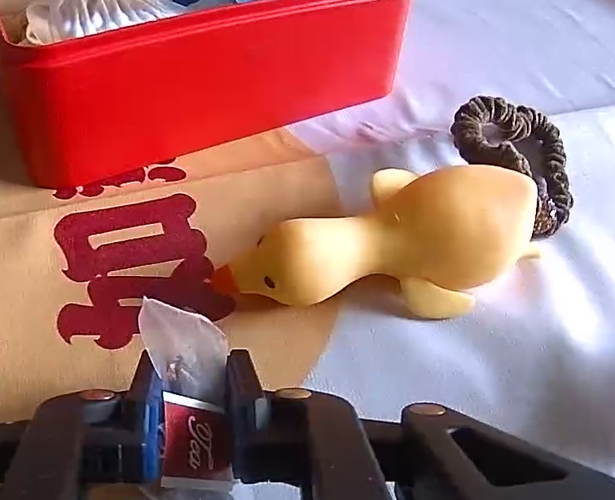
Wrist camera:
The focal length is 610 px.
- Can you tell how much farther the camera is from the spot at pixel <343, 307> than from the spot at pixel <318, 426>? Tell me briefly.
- 10.2cm, approximately.
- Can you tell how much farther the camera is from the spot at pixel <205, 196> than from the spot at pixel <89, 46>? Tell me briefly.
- 3.6cm, approximately.
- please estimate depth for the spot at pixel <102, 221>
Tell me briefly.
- That's 20.6cm.
